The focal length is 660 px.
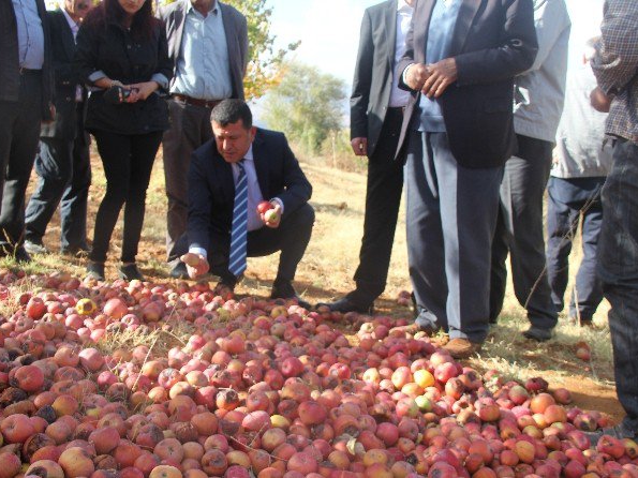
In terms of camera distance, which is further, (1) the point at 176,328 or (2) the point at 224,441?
(1) the point at 176,328

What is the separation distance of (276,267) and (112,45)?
2.56 metres

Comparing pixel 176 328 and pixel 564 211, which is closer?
pixel 176 328

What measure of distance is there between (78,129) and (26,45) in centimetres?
118

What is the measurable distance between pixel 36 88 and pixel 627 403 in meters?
4.12

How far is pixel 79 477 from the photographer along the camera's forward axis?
6.52 ft

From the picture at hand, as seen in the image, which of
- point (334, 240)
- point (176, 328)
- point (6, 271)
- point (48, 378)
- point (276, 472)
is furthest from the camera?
point (334, 240)

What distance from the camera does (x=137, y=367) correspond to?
116 inches

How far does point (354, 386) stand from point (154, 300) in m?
1.52

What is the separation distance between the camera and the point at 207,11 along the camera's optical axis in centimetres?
518

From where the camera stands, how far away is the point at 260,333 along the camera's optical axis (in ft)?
11.6

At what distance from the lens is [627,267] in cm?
253

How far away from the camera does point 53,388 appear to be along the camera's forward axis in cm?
251

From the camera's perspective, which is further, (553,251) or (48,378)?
(553,251)

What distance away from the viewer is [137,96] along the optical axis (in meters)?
4.49

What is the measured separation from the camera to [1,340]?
2.91 metres

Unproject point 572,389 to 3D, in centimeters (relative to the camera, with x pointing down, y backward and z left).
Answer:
(77, -336, -129)

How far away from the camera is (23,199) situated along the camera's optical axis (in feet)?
15.7

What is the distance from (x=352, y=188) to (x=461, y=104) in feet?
38.9

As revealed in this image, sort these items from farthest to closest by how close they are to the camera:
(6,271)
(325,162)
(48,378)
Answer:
(325,162)
(6,271)
(48,378)

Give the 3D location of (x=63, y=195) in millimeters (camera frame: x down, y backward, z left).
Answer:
(-384, -5823, 2259)

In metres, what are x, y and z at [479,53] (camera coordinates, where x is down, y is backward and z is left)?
(-0.92, -3.25, -0.79)

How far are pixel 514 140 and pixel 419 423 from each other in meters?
1.58
